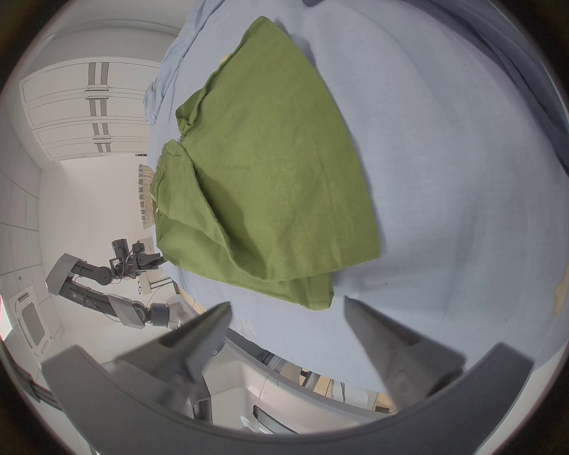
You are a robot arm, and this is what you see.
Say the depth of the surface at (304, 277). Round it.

4 inches

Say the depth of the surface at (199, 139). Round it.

7 inches

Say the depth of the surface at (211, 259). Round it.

7 inches

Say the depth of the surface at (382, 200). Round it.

3 inches

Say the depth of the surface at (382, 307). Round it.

3 inches

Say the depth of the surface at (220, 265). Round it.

7 inches

